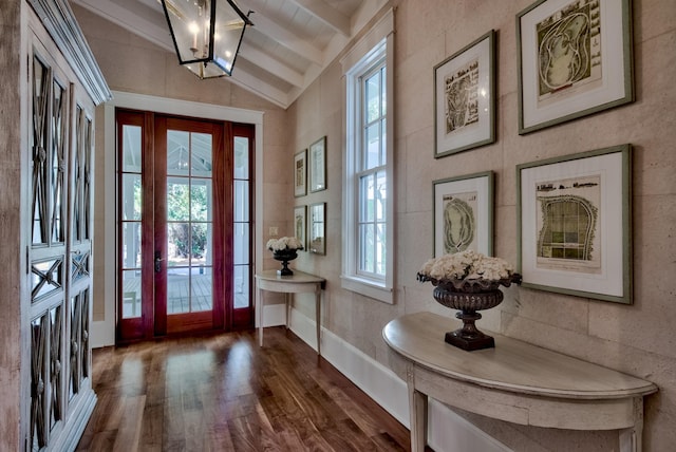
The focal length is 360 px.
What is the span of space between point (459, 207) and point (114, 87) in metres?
3.86

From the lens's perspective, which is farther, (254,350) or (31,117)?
(254,350)

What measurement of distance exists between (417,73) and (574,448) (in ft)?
6.84

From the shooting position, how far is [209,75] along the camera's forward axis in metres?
2.40

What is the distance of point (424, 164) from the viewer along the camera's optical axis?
7.30 ft

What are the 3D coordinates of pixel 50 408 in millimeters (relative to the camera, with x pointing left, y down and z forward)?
(1407, 891, 1739)

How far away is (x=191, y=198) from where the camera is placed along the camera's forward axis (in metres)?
4.18

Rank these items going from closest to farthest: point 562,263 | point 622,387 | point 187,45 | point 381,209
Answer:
point 622,387 → point 562,263 → point 187,45 → point 381,209

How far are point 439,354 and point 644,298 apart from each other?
707mm

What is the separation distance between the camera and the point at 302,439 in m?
2.15

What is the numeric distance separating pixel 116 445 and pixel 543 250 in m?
2.53

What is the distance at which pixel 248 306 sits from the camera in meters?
4.51

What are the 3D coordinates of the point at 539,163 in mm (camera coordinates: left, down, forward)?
(-849, -265, 1500)

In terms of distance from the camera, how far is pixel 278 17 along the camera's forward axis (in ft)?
10.8

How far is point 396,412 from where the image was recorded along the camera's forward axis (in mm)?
2359

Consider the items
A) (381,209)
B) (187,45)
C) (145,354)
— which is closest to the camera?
(187,45)

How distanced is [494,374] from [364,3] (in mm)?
2803

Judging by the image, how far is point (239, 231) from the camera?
443 cm

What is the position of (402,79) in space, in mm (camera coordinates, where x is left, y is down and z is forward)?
(-443, -998, 2428)

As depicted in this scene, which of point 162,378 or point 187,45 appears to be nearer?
point 187,45

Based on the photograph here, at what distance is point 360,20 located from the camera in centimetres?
292

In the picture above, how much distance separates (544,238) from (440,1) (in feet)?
4.92

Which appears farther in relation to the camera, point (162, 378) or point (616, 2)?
point (162, 378)
